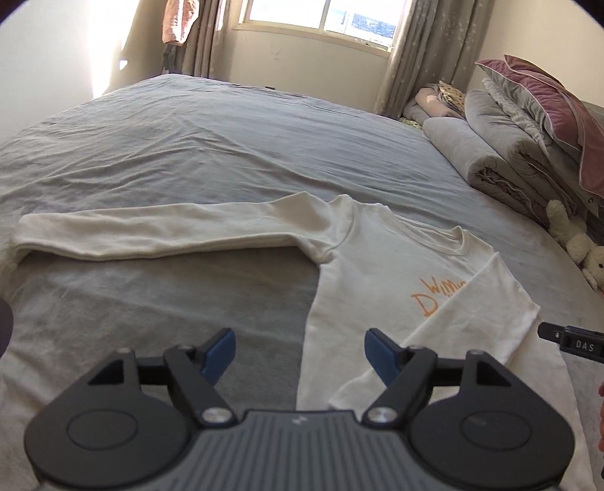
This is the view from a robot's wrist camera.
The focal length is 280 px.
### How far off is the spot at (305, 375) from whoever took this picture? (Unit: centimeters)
About 18.5 centimeters.

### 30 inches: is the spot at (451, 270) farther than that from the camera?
No.

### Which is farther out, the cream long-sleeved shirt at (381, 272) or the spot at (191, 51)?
The spot at (191, 51).

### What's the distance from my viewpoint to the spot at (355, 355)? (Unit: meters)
About 0.210 meters.

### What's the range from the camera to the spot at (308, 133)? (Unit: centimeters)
About 67.4 centimeters.

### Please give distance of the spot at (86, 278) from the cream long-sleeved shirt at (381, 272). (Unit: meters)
About 0.296 meters.

